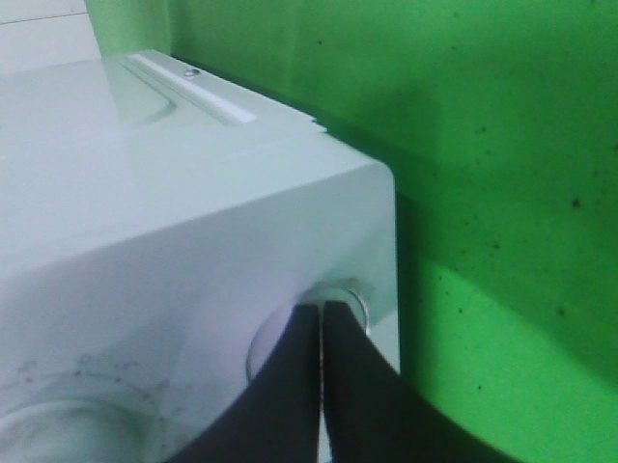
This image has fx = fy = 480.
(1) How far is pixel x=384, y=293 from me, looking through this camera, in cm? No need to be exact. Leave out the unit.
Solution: 13
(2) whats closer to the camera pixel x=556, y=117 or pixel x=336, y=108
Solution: pixel x=556, y=117
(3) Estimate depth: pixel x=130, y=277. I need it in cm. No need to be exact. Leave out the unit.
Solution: 10
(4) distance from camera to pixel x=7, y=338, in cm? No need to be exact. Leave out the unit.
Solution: 9
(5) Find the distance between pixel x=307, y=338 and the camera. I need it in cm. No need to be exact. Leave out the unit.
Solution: 10
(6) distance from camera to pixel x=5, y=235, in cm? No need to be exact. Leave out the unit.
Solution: 10
